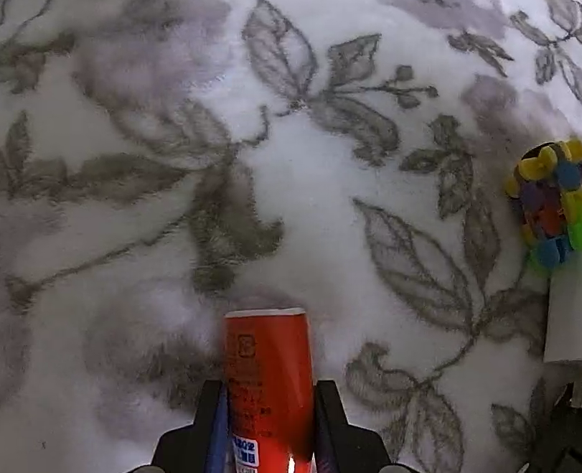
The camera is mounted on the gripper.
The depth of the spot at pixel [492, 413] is 6in.
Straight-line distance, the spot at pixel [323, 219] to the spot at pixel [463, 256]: 2in.
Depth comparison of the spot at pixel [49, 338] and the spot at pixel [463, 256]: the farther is the spot at pixel [463, 256].
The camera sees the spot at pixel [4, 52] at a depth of 5in.
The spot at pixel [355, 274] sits 6in from the camera.
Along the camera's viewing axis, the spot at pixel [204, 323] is 5in out.
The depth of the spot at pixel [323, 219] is 6in.
